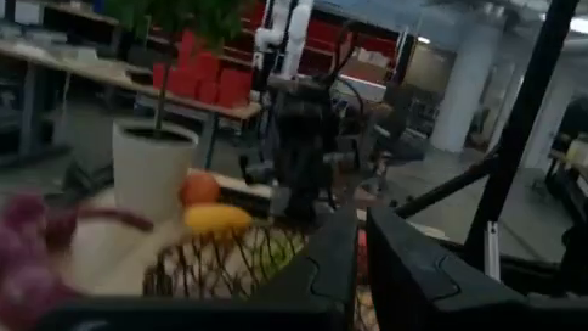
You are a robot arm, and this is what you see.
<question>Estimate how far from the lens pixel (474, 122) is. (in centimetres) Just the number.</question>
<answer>532.3</answer>
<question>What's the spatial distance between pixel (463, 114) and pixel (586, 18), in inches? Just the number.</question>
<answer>76.9</answer>
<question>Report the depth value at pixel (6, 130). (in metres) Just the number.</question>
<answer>2.637</answer>
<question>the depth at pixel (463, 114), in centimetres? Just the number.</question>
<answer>527.0</answer>
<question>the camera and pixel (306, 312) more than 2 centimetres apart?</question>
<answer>yes</answer>
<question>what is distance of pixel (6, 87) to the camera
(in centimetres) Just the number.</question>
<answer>329.7</answer>
